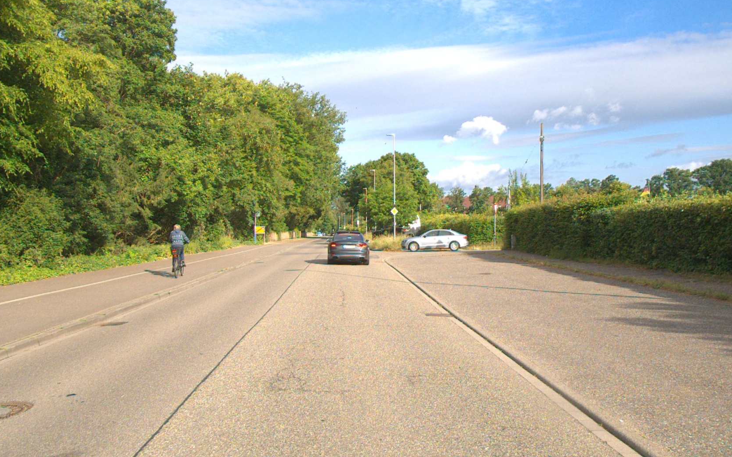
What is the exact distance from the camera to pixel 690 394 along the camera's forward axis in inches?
262

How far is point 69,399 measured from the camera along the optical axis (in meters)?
6.91

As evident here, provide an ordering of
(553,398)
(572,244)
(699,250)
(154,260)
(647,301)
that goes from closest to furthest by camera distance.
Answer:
(553,398) → (647,301) → (699,250) → (572,244) → (154,260)

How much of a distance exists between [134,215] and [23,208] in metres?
11.2

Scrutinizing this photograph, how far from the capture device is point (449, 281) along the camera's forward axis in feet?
70.5

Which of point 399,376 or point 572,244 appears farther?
point 572,244

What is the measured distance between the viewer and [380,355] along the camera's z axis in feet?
29.9

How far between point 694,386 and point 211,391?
15.6 feet

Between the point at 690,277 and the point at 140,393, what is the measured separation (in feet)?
48.9

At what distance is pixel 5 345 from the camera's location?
10215 mm

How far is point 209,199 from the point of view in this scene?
43541 millimetres

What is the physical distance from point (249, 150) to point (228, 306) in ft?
188

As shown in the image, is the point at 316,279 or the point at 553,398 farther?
the point at 316,279

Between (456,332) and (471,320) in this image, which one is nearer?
(456,332)

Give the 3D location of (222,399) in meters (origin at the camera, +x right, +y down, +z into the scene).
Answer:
(-1.33, 1.52, 6.60)

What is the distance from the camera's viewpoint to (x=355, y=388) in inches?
281

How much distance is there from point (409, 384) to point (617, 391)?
6.73 ft

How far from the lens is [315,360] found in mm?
8664

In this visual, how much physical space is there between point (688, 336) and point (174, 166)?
97.1 feet

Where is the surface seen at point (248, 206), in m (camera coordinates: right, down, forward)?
(-10.81, -1.92, 64.95)

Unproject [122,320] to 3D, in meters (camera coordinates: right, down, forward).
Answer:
(-4.87, 1.75, 14.21)

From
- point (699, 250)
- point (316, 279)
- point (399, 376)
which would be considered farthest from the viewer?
point (316, 279)

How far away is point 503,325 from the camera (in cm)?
1203
